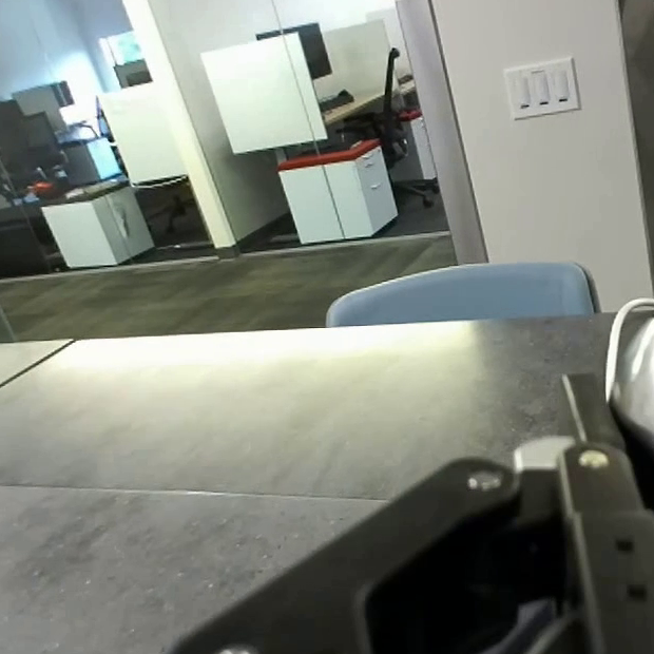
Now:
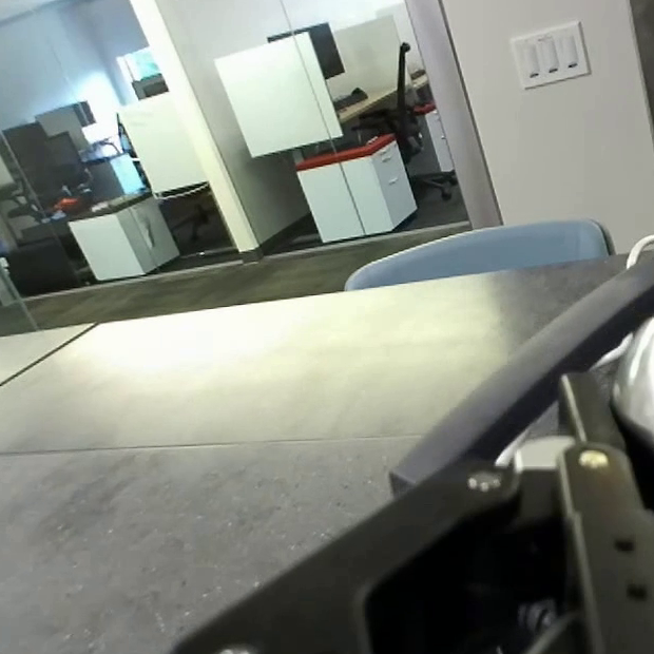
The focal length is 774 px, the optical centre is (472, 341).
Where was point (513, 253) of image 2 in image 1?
[497, 294]
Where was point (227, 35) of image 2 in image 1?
[214, 25]
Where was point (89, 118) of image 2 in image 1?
[67, 99]
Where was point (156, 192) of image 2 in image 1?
[134, 182]
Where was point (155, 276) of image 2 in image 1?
[128, 267]
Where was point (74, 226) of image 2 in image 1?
[47, 211]
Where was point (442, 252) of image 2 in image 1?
[426, 286]
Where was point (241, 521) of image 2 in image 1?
[222, 582]
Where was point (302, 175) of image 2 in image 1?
[283, 175]
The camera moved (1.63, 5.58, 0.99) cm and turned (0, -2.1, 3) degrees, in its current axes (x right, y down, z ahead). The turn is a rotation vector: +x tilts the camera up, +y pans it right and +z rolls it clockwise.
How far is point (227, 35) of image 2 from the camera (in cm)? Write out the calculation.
In image 1: (214, 25)
Lens distortion: small
With the camera's turn undone = (214, 25) rotated by (0, 2.1, -3) degrees = (229, 42)
Disparity in y = 42 - 35 = 7 px, too small to triangulate
Estimated depth ≈ 452.3 cm
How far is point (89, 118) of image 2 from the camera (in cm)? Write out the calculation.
In image 1: (67, 99)
Lens distortion: small
With the camera's turn undone = (67, 99) rotated by (0, 2.1, -3) degrees = (91, 124)
Disparity in y = 124 - 118 = 6 px, too small to triangulate
Estimated depth ≈ 527.4 cm
